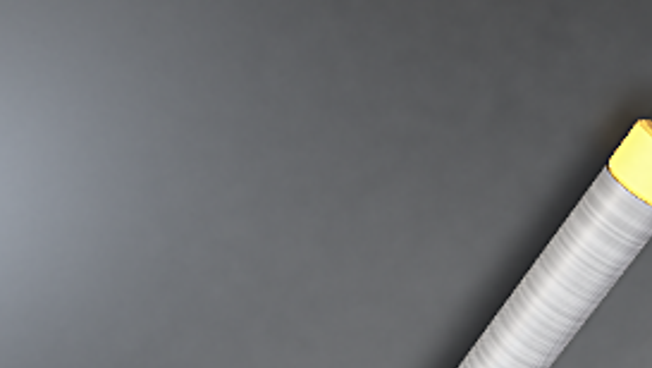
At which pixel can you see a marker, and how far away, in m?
[543,314], 0.183 m

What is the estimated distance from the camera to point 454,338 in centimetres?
20.5

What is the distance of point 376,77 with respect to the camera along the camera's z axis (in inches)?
7.35

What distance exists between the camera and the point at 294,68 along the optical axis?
18.8 centimetres

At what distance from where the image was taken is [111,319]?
0.703 feet

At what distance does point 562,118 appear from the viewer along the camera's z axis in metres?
0.184

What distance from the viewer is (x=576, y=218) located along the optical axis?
0.180 metres
